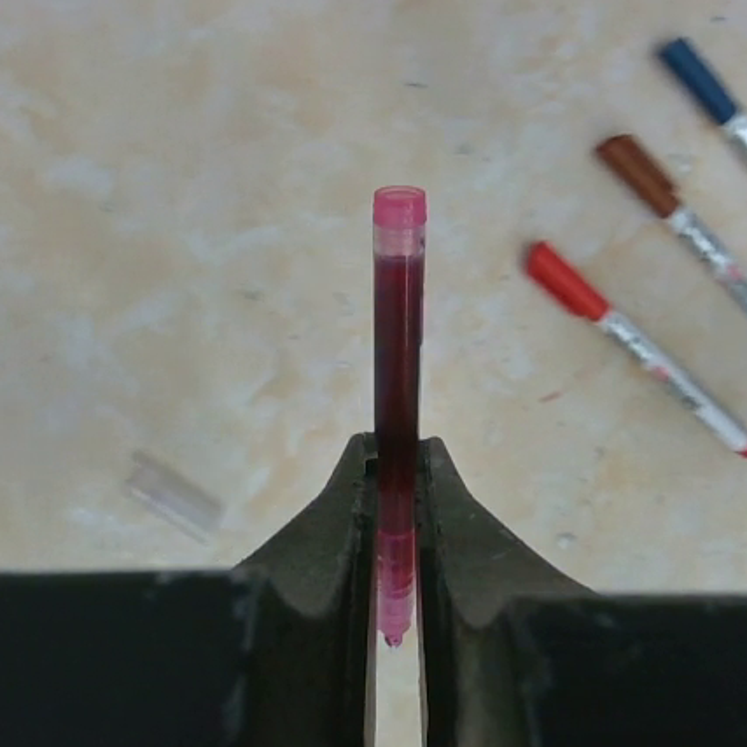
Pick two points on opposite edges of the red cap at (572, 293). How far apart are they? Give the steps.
Real size ≈ 4.2 cm
Edge pixels: (529, 250), (598, 319)
Apparent size = sqrt((598 - 529)^2 + (319 - 250)^2) = 98 px
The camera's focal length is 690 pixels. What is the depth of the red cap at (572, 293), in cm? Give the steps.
Distance = focal length * real size / apparent size = 690 * 4.2 / 98 = 29.6 cm
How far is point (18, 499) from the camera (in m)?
0.270
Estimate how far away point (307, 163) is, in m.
0.268
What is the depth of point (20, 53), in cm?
24.7
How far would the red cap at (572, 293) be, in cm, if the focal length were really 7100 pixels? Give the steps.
Distance = focal length * real size / apparent size = 7100 * 4.2 / 98 = 304.3 cm
